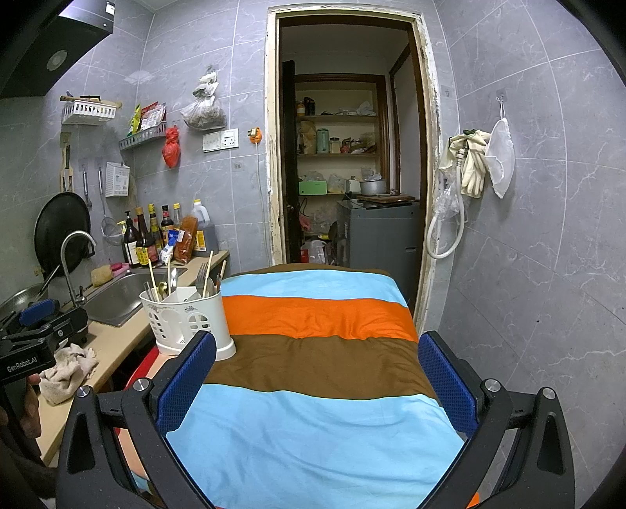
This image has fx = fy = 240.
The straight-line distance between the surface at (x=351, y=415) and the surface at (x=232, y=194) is 95.8 centimetres.
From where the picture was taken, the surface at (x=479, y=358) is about 74.1 centimetres away.
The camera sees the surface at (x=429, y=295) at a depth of 110.7 centimetres.
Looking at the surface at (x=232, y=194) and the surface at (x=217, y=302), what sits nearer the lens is the surface at (x=217, y=302).
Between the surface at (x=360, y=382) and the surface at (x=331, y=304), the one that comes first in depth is the surface at (x=360, y=382).
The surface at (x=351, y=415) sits 28.3 centimetres from the camera.
